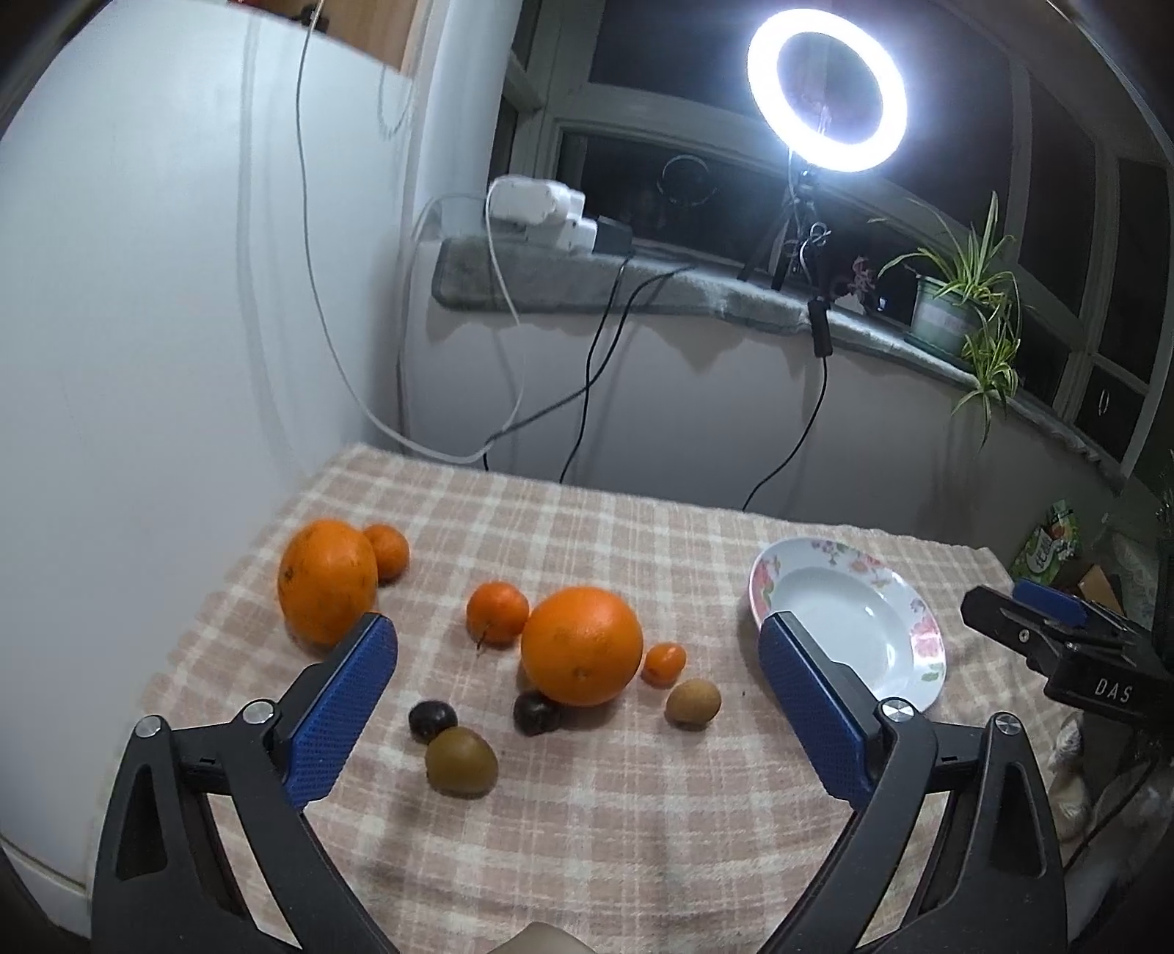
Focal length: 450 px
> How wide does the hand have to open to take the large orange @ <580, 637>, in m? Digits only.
0.062
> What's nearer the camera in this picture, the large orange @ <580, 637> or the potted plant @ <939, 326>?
large orange
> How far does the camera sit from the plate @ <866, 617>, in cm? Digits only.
30.6
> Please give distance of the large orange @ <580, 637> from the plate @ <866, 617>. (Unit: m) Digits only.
0.258
